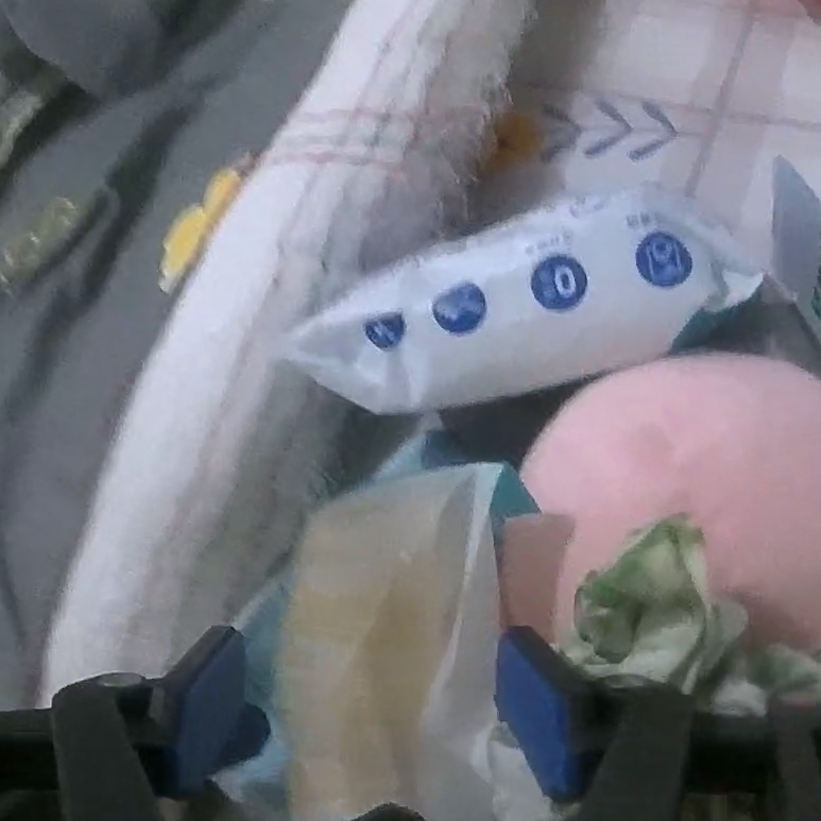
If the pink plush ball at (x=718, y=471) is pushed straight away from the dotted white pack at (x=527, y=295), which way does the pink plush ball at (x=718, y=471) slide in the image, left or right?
right
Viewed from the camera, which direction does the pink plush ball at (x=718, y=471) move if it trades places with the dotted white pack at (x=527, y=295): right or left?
left
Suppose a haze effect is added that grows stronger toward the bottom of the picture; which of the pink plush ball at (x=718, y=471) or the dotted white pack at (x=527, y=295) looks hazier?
the pink plush ball
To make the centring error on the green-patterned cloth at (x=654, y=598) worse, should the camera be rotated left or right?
left
